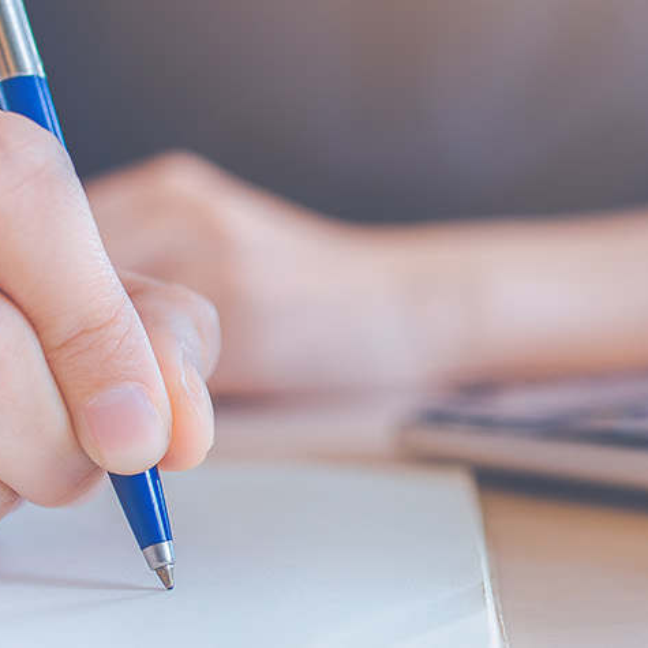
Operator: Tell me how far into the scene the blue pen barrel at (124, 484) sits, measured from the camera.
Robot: 11.7 inches
